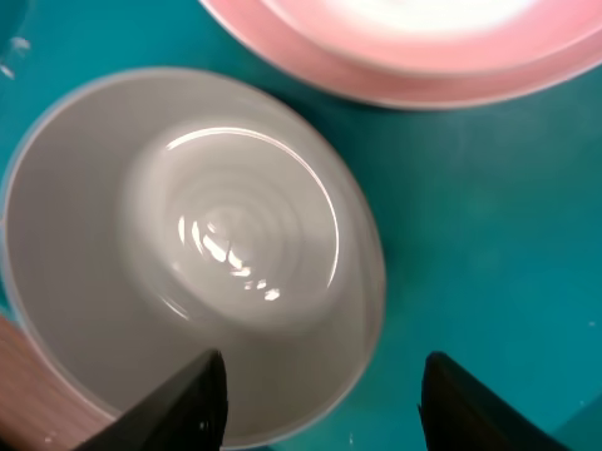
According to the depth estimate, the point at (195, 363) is 3 in from the camera.
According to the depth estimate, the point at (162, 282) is 7 in from the camera.
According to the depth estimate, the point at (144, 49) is 6 in from the camera.
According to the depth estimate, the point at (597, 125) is 5 in from the camera.
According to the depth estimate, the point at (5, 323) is 8 in from the camera.
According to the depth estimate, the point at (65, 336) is 6 in from the camera.
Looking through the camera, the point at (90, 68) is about 6 in away.
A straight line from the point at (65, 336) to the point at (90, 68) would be 4 in long.
